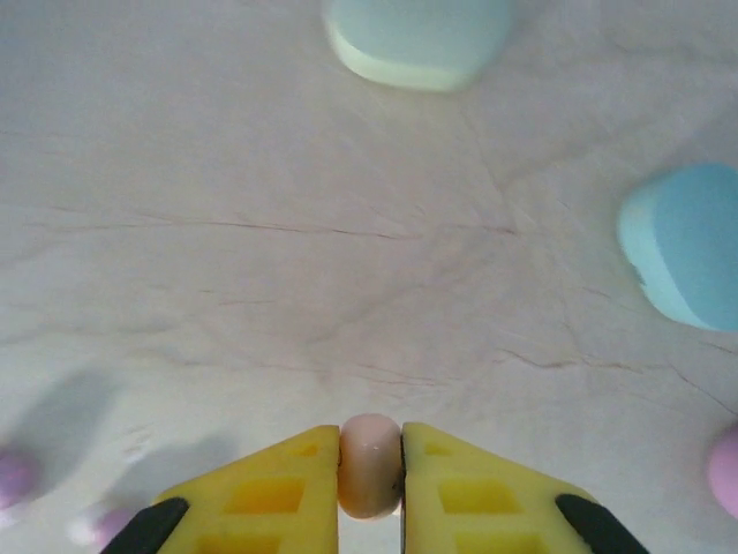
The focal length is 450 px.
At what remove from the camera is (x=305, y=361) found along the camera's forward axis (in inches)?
6.57

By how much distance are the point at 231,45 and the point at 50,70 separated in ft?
0.21

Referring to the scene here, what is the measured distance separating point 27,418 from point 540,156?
211 mm

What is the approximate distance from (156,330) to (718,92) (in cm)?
23.2

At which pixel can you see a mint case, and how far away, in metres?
(418, 40), 0.144 metres

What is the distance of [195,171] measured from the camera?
164mm

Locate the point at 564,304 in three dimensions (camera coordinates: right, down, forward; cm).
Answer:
(7.6, 1.0, 17.2)

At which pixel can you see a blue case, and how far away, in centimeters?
(685, 242), 14.9 centimeters

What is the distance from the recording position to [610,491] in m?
0.17

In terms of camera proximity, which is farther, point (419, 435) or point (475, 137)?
point (475, 137)

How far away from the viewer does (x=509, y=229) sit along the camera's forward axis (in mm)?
170

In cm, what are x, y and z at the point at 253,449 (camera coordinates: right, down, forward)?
(-4.1, 6.3, 16.6)

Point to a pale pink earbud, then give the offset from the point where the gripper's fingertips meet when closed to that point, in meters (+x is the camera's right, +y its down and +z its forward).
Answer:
(370, 464), offset (0.000, 0.000, -0.007)

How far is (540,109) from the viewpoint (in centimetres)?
17.0

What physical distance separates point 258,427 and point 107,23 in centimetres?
15.6

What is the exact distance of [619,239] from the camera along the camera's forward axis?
0.560 feet

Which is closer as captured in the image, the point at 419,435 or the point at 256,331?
the point at 419,435

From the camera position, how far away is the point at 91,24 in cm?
16.1

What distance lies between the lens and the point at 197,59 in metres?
0.16

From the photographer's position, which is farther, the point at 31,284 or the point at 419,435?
the point at 31,284
